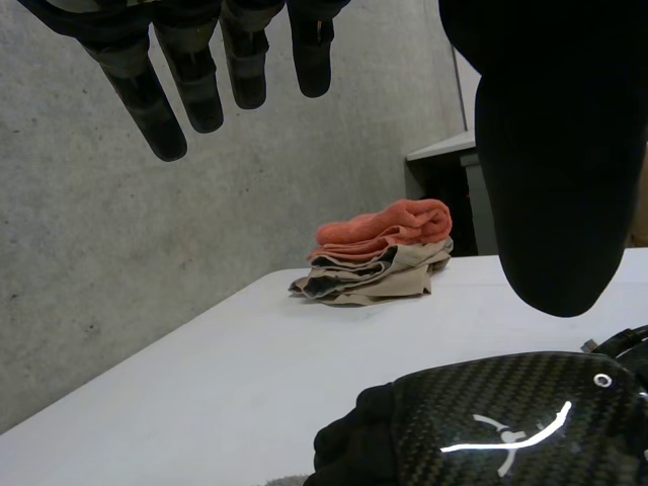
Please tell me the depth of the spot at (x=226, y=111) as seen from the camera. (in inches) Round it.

36

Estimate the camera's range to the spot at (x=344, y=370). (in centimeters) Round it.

46

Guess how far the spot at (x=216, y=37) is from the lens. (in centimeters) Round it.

90

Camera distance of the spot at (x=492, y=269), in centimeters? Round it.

63

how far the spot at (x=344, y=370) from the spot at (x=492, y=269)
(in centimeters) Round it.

32

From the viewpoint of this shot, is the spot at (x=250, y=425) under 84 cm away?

yes

